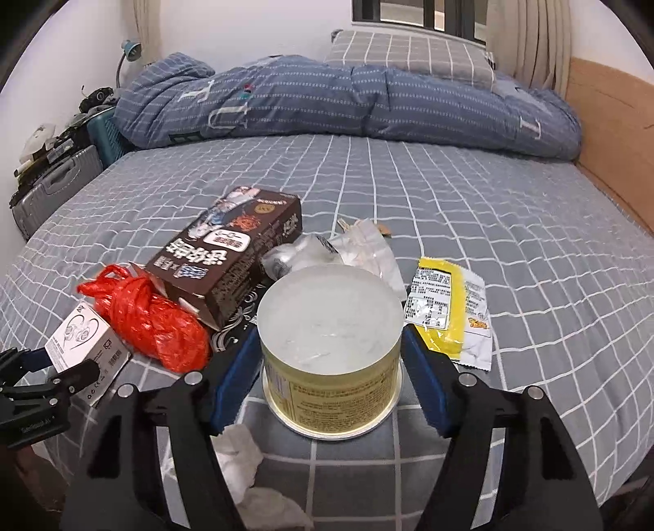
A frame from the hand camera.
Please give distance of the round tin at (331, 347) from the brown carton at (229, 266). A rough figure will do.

approximately 113 mm

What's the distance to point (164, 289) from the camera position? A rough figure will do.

approximately 170 mm

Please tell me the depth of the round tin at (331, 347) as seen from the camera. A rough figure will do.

approximately 95 mm

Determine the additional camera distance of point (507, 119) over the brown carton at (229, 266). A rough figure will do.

approximately 365 mm

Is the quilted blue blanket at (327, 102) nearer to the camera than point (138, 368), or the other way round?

point (138, 368)

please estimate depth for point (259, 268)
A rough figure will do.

approximately 210 mm

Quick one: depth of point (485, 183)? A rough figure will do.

approximately 432 mm

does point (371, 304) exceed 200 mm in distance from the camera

no

